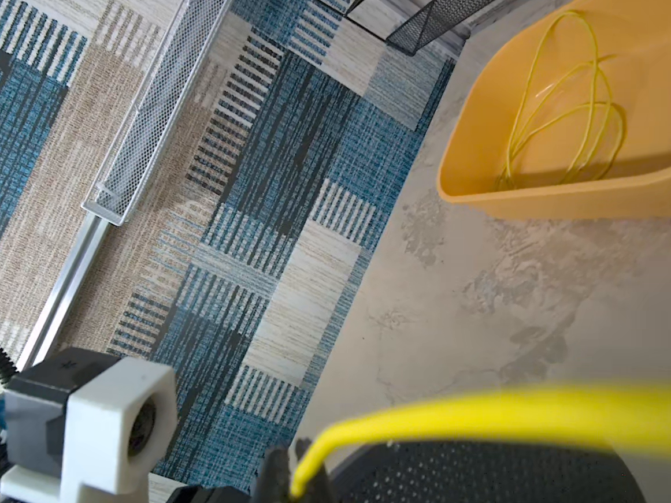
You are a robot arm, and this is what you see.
Query: Is point (x=599, y=240) nearer to the point the photo was taken from than point (x=258, y=137)?
Result: yes
Query: Is point (x=536, y=156) nearer to the point the photo was taken from than point (x=140, y=157)?
Result: yes
Query: Is point (x=452, y=164) nearer to the point the photo was taken from than point (x=544, y=353)?
Result: no
Query: Please report the distance between the lens and point (x=602, y=345).
Result: about 274 mm
Query: Estimate how far point (x=140, y=157) lies from point (x=452, y=164) in the physical scene.
Result: about 396 mm
